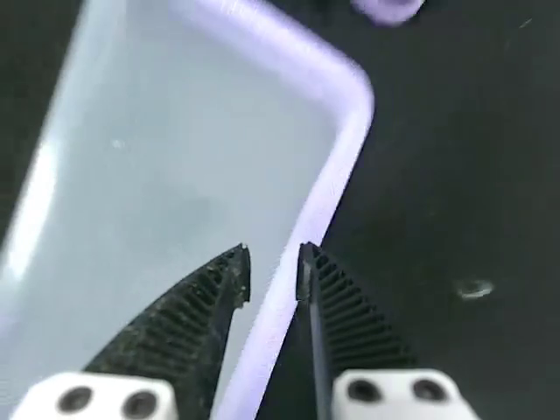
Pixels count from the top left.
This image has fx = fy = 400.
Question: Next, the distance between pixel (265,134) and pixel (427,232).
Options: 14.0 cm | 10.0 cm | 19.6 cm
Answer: 10.0 cm

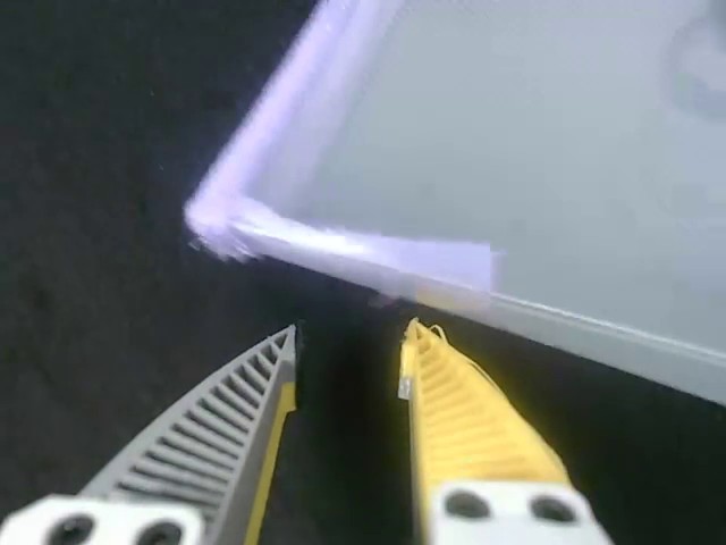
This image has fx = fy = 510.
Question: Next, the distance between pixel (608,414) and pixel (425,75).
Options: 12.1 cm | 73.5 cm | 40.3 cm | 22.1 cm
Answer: 12.1 cm

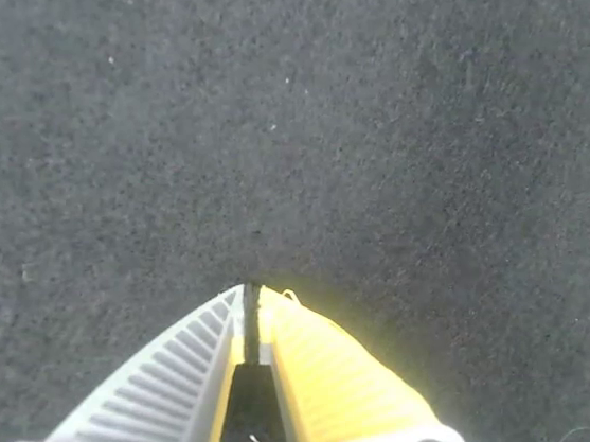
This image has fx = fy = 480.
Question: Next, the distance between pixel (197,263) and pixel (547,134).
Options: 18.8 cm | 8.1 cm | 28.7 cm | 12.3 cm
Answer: 12.3 cm

